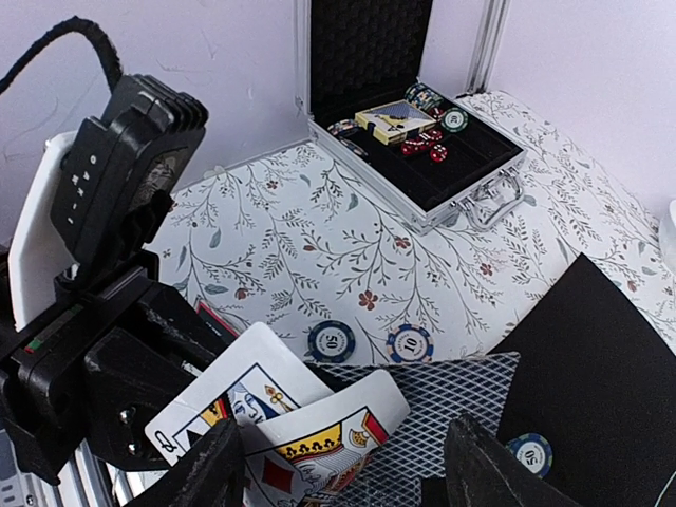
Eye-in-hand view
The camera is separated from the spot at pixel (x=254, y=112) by 0.450 m.
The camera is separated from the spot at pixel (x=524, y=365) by 0.277 m.
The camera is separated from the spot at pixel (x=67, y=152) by 0.074 m.
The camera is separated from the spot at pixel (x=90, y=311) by 0.104 m.
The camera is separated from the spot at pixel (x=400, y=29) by 0.410 m.
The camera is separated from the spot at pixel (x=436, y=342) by 0.297 m.
